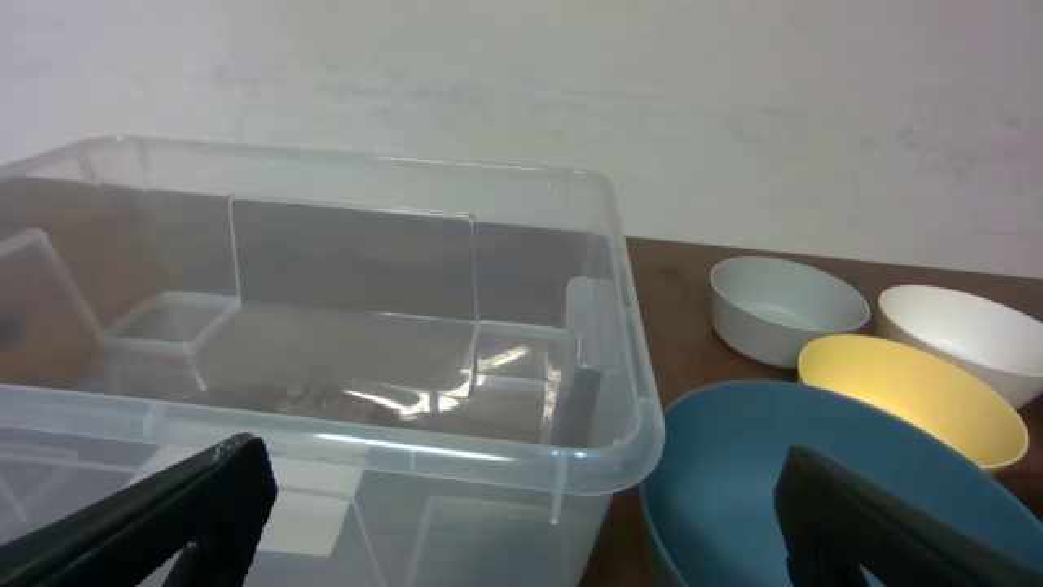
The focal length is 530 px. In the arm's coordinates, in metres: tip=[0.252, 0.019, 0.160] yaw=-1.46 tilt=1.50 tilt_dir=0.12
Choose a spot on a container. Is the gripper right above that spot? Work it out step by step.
Container: at (360, 307)
Spot straight below the gripper: below the image
Gap right in the image ≈ -0.137 m
Gap up in the image ≈ 0.323 m
Image right, in the arm's axes = (cos(yaw), sin(yaw)) = (cos(-1.46), sin(-1.46)) = (0.111, -0.994)
Image up, in the arm's axes = (-sin(yaw), cos(yaw)) = (0.994, 0.111)
Move = gap right × image right + gap up × image up = -0.137 × (0.111, -0.994) + 0.323 × (0.994, 0.111) = (0.306, 0.172) m
Target = tip + move = (0.252, 0.019) + (0.306, 0.172) = (0.558, 0.191) m
Length of the move = √(0.306² + 0.172²) = 0.351 m
Lined up (within 0.02 m)? 0.351 ≥ 0.02, so no
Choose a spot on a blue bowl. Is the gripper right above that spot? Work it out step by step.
Blue bowl: at (737, 423)
Spot straight below the gripper: below the image
Gap right in the image ≈ 0.125 m
Gap up in the image ≈ 0.166 m
Image right, in the arm's axes = (cos(yaw), sin(yaw)) = (cos(-1.46), sin(-1.46)) = (0.111, -0.994)
Image up, in the arm's axes = (-sin(yaw), cos(yaw)) = (0.994, 0.111)
Move = gap right × image right + gap up × image up = 0.125 × (0.111, -0.994) + 0.166 × (0.994, 0.111) = (0.179, -0.106) m
Target = tip + move = (0.252, 0.019) + (0.179, -0.106) = (0.431, -0.087) m
Length of the move = √(0.179² + (-0.106)²) = 0.208 m
Lined up (within 0.02 m)? 0.208 ≥ 0.02, so no
